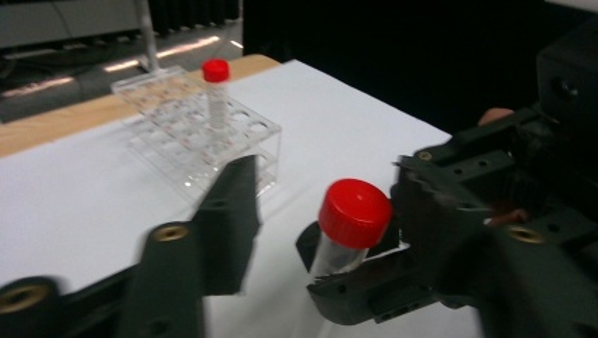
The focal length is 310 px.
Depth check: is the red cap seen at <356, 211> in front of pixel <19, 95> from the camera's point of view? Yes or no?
yes
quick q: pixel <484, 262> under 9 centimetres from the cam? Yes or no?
yes
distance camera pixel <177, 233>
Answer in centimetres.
6.9 centimetres
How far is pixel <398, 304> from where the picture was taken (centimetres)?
10.2 centimetres
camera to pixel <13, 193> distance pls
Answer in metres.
0.275 metres
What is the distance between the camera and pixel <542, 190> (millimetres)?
115 millimetres
